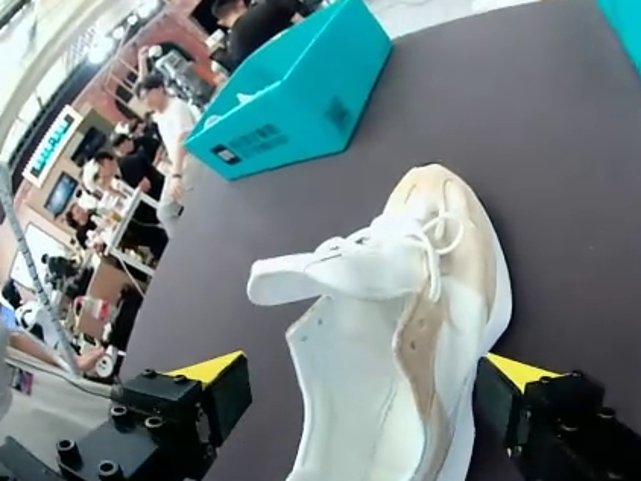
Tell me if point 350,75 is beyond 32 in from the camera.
no

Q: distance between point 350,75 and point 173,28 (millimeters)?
Roughly 6903 mm.

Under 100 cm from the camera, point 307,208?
yes

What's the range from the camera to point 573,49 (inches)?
The camera is 10.1 in from point 573,49.

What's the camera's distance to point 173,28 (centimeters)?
Estimated at 501.7 cm.

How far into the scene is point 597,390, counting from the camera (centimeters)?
Close to 5.3 cm.

